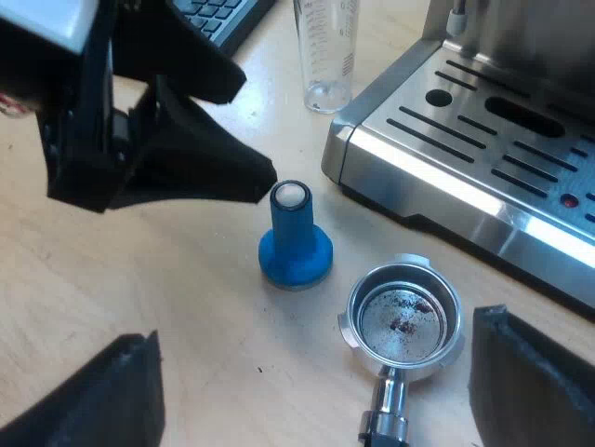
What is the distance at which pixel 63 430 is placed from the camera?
73mm

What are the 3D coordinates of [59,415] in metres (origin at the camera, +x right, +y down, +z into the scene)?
(-0.032, 0.024, 0.075)

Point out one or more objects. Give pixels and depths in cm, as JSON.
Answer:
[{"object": "blue cone-shaped tamper", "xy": [294, 244], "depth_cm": 35.9}]

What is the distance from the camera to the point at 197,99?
1.027 feet

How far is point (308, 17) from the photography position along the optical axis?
16.13 inches

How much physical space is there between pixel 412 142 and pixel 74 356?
0.838 ft

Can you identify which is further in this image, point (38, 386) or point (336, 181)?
point (336, 181)

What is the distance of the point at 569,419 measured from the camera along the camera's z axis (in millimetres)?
79

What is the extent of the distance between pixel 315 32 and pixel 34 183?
0.245 metres

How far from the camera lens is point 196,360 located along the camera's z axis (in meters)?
0.352

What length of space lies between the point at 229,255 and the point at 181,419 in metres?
0.115

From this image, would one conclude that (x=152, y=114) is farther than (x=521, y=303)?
No

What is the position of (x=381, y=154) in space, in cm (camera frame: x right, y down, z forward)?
(5.1, -5.3, 37.8)

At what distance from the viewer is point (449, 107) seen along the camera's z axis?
0.397m

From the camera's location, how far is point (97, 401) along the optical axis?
0.081 metres

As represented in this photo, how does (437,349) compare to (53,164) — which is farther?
(437,349)

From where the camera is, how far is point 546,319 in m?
0.361

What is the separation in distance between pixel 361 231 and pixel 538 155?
0.416 feet
